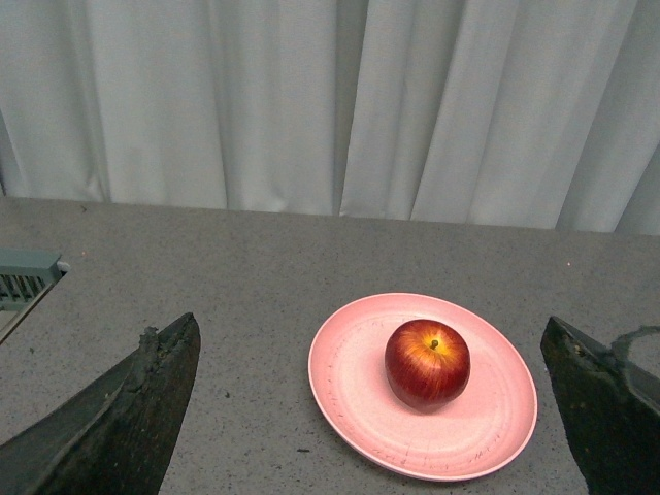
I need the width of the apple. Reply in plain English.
The breadth of the apple is about 7.7 centimetres.
